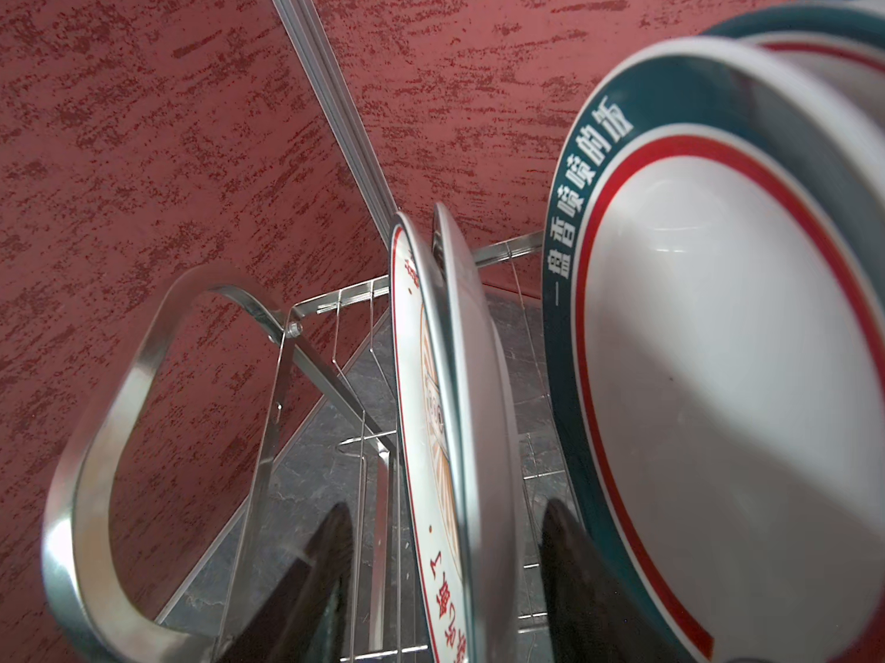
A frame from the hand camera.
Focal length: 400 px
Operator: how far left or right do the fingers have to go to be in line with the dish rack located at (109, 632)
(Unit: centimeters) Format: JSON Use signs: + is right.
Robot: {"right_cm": -10.1}
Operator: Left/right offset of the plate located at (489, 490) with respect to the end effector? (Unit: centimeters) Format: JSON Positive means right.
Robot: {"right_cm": 1.1}
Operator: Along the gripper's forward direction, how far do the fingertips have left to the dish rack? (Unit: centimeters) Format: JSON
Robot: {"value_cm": 0.6}
